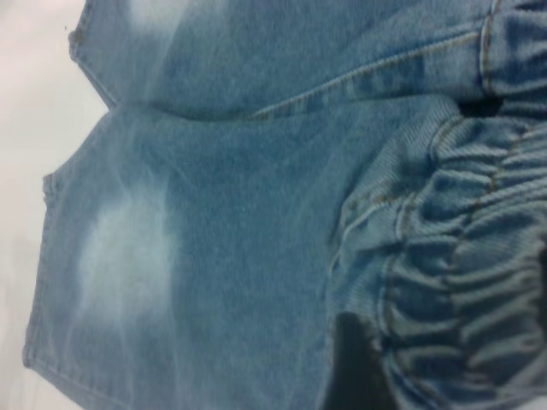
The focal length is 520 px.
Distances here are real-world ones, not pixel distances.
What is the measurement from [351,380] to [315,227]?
0.492 feet

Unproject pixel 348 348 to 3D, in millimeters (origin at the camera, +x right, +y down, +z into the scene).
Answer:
(16, 28, 105)

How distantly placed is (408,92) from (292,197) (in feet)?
0.25

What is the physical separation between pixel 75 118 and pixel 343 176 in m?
0.35

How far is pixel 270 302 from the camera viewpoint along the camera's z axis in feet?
0.85

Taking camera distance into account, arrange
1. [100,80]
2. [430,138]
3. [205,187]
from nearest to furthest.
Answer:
[430,138] < [205,187] < [100,80]

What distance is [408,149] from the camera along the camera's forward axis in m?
0.20

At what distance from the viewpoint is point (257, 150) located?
0.27 m

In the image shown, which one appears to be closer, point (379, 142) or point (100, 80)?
point (379, 142)

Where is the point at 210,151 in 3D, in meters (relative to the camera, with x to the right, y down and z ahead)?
(-0.033, -0.033, 0.298)

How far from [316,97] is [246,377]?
0.14 m

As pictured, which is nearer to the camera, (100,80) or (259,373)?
(259,373)

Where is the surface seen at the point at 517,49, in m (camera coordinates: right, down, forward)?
(0.085, -0.055, 0.179)

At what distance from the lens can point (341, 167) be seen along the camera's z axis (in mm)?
231

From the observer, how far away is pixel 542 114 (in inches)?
6.96

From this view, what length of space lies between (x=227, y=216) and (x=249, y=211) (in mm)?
18

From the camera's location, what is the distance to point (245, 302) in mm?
271

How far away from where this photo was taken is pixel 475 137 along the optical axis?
186 millimetres

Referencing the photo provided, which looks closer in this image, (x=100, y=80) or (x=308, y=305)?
(x=308, y=305)

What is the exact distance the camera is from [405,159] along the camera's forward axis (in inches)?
7.86

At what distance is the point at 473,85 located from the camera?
19.1 cm

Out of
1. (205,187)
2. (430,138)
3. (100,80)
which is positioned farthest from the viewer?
(100,80)
